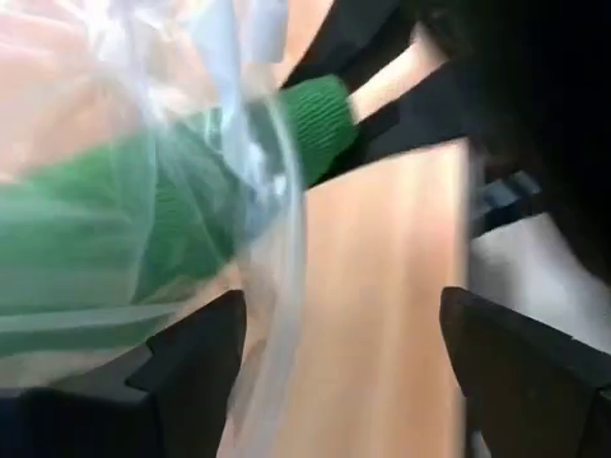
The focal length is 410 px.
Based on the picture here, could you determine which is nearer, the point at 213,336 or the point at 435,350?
the point at 213,336

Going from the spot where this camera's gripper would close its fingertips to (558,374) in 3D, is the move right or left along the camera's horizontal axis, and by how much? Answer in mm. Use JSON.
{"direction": "right", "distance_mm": 30}

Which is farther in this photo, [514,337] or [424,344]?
[424,344]

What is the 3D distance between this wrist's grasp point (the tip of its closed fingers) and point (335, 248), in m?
0.109

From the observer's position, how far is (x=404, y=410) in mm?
211

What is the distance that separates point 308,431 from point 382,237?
4.64 inches

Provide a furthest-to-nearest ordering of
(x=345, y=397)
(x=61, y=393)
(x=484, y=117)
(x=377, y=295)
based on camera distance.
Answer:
(x=377, y=295)
(x=345, y=397)
(x=484, y=117)
(x=61, y=393)

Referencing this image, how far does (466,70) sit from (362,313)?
14.2 centimetres

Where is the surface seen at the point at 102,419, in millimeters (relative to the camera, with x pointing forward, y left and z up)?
(45, 22, -21)

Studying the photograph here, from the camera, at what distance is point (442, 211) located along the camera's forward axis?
29.8 centimetres

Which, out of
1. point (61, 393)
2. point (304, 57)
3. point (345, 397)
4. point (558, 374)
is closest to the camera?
point (61, 393)

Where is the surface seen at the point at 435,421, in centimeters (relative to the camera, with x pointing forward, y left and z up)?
(22.2, -7.1, -10.5)

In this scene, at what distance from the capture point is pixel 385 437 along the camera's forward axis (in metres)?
0.197

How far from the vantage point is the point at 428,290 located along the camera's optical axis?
0.839ft

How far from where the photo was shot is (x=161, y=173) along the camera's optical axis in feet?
0.355

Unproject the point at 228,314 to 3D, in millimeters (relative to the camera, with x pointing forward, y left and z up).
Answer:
(88, 16, -18)

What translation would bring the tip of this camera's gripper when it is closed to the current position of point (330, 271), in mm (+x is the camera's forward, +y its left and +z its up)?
(101, -4, -2)

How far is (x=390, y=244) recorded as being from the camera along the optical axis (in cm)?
24.8

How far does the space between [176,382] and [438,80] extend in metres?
0.089

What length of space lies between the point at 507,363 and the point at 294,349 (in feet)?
0.386

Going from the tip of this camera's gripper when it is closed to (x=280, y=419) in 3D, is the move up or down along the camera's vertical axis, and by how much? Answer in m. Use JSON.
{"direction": "down", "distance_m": 0.058}

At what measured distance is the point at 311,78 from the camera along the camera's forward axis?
0.394ft

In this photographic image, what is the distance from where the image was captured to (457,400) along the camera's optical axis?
23.8 cm

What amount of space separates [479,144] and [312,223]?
4.69 inches

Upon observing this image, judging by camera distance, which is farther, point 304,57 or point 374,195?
point 374,195

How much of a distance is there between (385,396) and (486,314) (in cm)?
13.9

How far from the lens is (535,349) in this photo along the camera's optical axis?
0.069 metres
